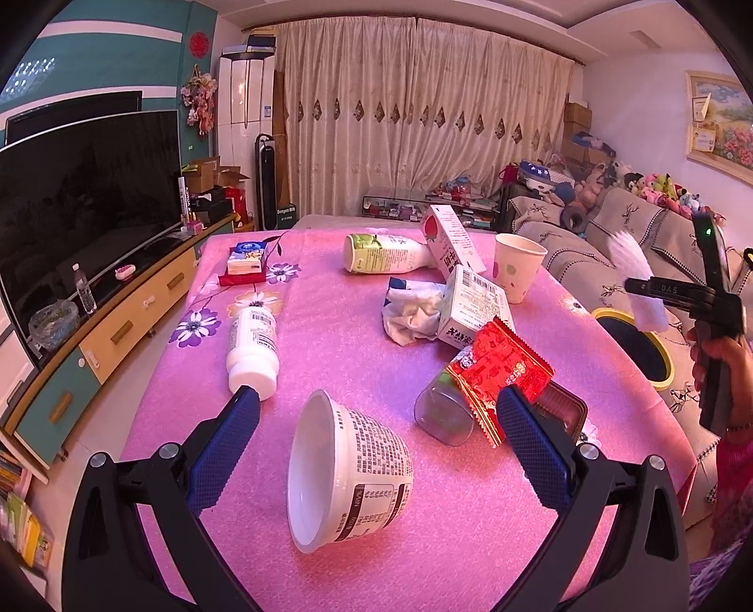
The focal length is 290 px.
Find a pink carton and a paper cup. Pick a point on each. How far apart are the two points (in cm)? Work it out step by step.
Pink carton: pixel (450, 245), depth ~ 38.5 cm
Paper cup: pixel (516, 269), depth ~ 36.1 cm
Difference in the image plane ~ 9.5 cm
Depth difference = 38.5 - 36.1 = 2.4 cm
Total distance = sqrt(difference in the image plane**2 + depth difference**2) = sqrt(9.5**2 + 2.4**2) = 9.8 cm
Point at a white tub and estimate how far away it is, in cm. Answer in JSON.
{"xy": [348, 471], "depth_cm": 11.3}
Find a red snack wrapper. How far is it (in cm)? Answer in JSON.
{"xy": [499, 372], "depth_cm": 19.0}
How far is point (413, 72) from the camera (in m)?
2.086
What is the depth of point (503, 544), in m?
0.134
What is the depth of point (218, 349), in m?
0.277
